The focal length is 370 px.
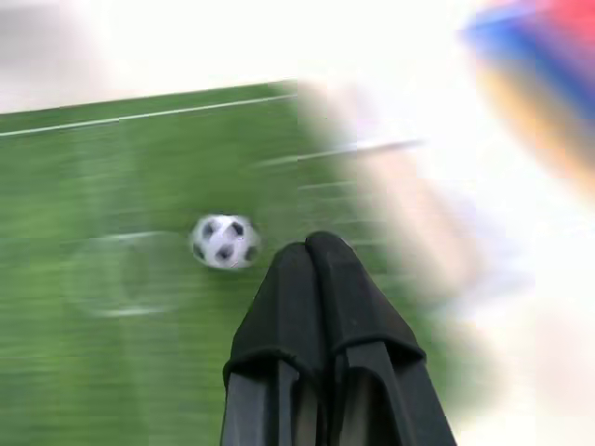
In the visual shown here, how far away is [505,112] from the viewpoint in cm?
25.4

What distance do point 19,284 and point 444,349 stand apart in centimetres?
18.0

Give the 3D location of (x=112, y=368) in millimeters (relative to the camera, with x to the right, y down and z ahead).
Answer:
(-68, 55, 137)

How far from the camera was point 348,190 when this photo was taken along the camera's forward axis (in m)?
0.196

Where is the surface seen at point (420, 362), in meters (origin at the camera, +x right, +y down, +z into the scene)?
(0.022, 0.024, 0.063)

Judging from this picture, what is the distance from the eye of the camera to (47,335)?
5.52 inches

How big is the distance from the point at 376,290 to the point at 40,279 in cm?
14.6

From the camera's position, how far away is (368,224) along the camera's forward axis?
0.186m

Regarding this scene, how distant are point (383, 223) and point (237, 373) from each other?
0.461ft

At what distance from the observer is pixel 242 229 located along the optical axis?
16.6 cm

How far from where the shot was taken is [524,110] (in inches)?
10.08

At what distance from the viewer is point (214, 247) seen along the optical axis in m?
0.160

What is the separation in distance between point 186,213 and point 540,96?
26.1 centimetres

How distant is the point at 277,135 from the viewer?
0.210 m

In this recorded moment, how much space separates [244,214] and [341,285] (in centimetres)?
11.6

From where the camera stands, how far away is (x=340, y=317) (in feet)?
0.208

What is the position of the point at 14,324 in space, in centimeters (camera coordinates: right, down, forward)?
(-10.8, 4.0, 14.1)
